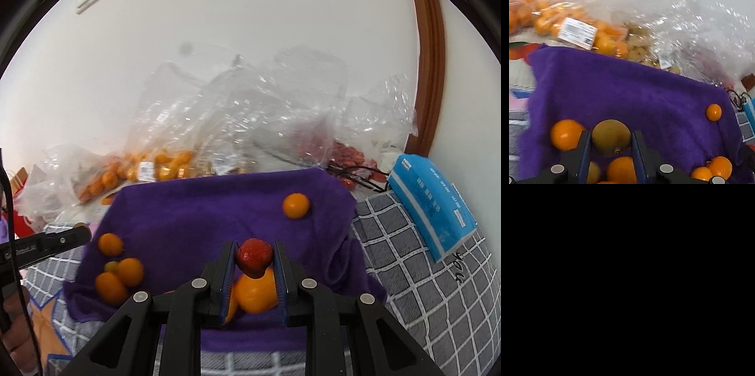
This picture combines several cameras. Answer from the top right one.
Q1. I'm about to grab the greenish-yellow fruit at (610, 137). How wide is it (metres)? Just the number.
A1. 0.025

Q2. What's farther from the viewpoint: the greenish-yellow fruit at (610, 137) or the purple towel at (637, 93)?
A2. purple towel

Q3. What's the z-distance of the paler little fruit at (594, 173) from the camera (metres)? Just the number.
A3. 0.146

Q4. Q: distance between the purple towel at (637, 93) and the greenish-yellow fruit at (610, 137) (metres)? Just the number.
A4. 0.153

